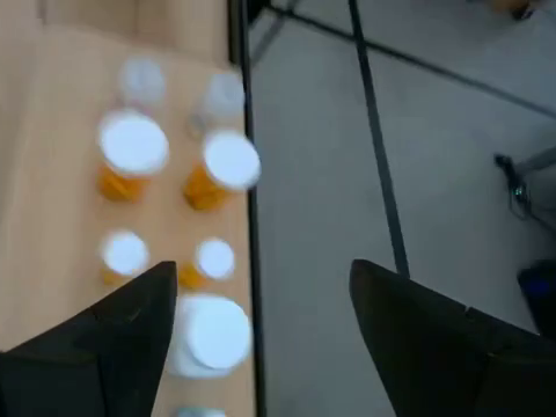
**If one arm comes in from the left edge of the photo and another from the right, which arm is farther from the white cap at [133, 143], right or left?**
right

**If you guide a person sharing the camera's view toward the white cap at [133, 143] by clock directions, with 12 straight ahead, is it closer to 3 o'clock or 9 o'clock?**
9 o'clock

